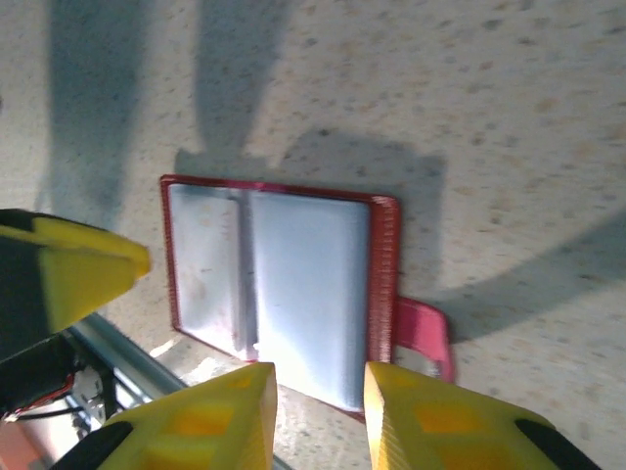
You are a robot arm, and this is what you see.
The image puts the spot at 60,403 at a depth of 47.1cm.
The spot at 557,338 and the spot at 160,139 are 22.7cm apart.
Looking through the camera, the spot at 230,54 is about 18.6cm away.
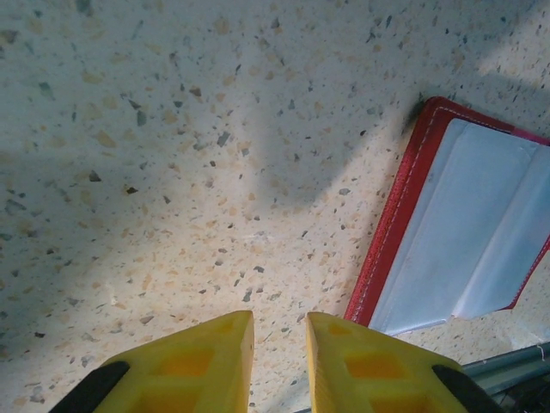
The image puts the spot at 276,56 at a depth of 8.3cm.
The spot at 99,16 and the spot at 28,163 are 3.2cm apart.
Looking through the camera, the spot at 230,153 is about 8.8cm away.
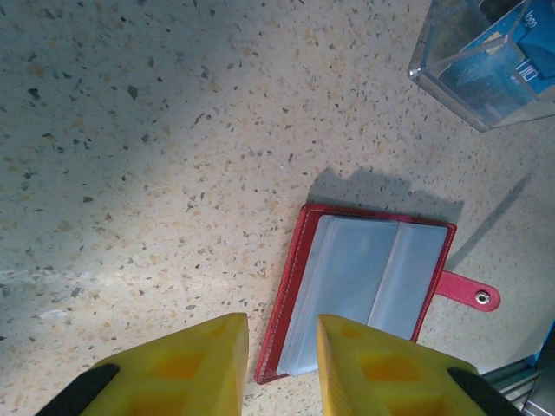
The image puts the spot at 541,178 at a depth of 35.0cm.
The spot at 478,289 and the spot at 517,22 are 19.0cm apart.
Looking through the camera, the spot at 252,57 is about 13.5cm away.
